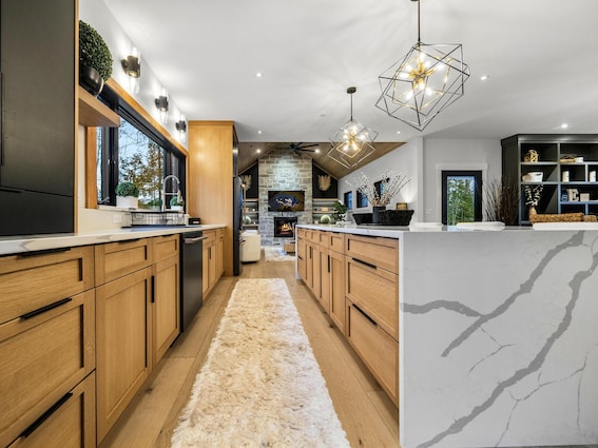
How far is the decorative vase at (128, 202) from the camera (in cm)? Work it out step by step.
Endpoints: (116, 202), (138, 202)
Physical span ~ 19.6 cm
Span in pixels = 138 - 116 = 22 px
Focal length ~ 260 px
Depth = focal length * physical span / span in pixels = 260 * 19.6 / 22 = 231.6 cm
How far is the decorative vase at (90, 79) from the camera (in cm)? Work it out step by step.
Endpoints: (92, 67), (92, 95)
Physical span ~ 15.6 cm
Span in pixels = 95 - 67 = 28 px
Depth = focal length * physical span / span in pixels = 260 * 15.6 / 28 = 144.9 cm
